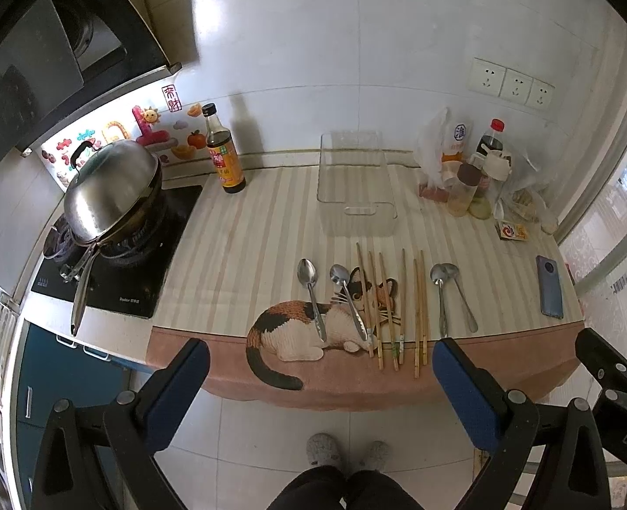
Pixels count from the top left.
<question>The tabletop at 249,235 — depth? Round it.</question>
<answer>About 56 cm.</answer>
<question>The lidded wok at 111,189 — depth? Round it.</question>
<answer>About 43 cm.</answer>
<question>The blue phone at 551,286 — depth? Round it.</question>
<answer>About 41 cm.</answer>
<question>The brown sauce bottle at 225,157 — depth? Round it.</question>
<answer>About 55 cm.</answer>
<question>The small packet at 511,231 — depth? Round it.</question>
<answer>About 49 cm.</answer>
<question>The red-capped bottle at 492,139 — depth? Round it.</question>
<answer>About 40 cm.</answer>
